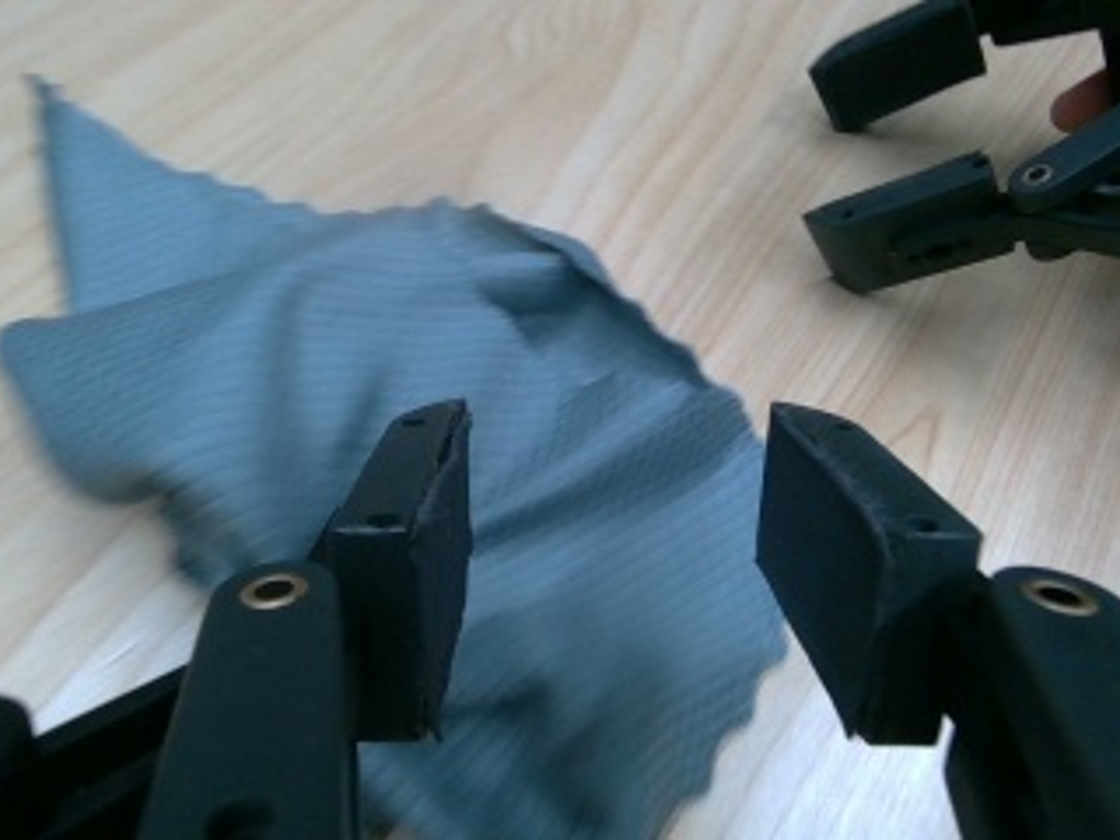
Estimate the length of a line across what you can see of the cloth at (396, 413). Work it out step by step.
Physical size ≈ 10.2 cm
Endpoints: (205, 590), (578, 246)
Apparent size = √((578 − 205)² + (590 − 246)²) = 507 px
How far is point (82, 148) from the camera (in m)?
0.188
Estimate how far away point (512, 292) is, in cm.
16.5
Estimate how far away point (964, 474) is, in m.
0.162
